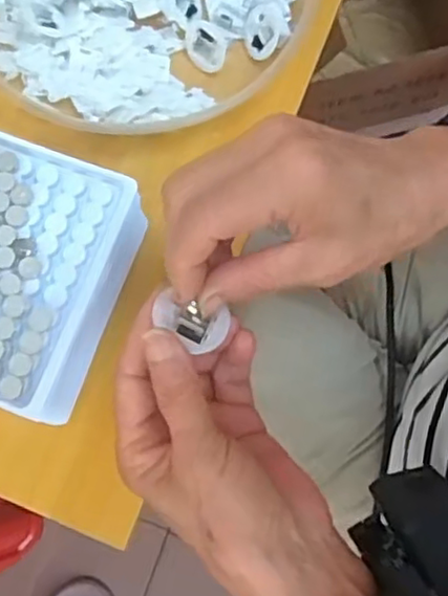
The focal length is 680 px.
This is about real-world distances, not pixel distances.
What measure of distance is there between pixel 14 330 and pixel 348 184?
0.180 m

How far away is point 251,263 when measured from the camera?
27.7 centimetres

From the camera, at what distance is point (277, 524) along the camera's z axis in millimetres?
267

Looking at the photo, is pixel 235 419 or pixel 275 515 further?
pixel 235 419

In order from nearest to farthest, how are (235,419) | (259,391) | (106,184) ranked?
(235,419)
(106,184)
(259,391)

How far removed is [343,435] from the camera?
0.447 m

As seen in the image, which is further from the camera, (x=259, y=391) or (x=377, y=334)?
(x=377, y=334)

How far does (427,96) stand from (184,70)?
57.4 cm

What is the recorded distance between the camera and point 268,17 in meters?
0.424

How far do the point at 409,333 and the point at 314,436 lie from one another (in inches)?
4.41

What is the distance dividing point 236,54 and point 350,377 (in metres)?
0.226

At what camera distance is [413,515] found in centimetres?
29.4

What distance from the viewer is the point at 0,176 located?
34.6 centimetres

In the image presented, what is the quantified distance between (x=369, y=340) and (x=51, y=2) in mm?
319

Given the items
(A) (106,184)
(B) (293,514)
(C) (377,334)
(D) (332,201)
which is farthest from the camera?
(C) (377,334)

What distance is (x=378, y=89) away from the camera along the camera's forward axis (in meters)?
0.840

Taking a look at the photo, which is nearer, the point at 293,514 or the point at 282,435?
the point at 293,514

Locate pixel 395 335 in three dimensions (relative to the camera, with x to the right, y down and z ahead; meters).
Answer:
(0.124, 0.027, 0.501)

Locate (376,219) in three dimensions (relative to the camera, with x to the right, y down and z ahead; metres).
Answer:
(0.058, -0.030, 0.261)

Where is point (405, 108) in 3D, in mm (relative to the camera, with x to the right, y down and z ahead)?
(247, -259, 921)

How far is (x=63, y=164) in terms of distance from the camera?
355 mm

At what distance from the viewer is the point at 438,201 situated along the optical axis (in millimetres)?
272

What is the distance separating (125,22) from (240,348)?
253 mm
